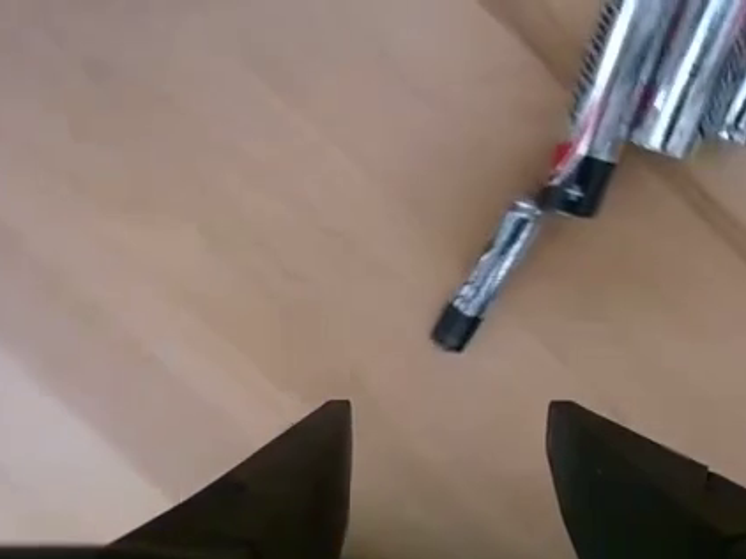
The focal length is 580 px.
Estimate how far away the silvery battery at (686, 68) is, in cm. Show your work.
Real size ~ 1.1 cm
Edges: (662, 59), (716, 80)
Size in pixels = sqrt((716 - 662)**2 + (80 - 59)**2) = 58 px
Distance = focal length * real size / size in pixels = 580 * 1.1 / 58 = 11.0 cm
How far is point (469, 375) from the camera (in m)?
0.160
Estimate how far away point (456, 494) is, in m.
0.175
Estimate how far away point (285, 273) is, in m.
0.165
